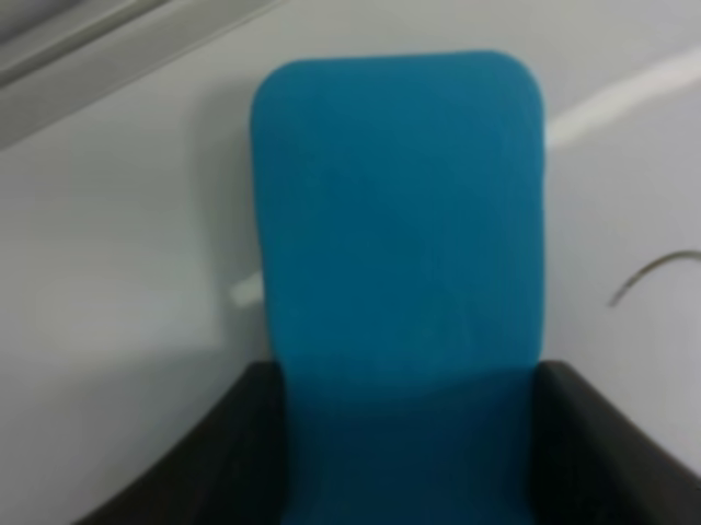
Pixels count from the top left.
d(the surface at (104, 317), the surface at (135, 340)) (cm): 0.8
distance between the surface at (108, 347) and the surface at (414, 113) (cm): 7.7
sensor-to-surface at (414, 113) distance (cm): 11.2
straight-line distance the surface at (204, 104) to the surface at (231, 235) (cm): 2.8
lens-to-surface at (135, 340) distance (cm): 13.6
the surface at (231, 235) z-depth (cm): 13.8
